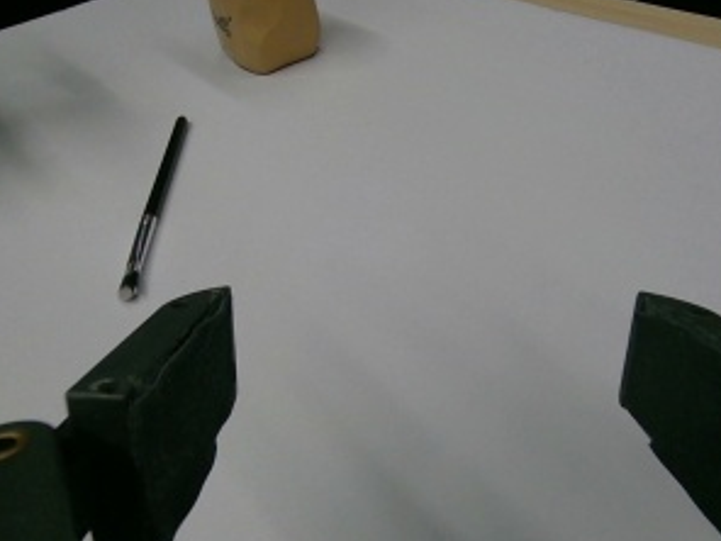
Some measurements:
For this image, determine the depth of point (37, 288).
approx. 10.3 inches
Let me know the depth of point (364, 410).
approx. 7.4 inches
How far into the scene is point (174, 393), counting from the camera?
approx. 2.9 inches
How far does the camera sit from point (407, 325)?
approx. 8.3 inches
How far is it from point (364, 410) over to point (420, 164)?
approx. 5.7 inches
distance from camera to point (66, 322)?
approx. 9.6 inches
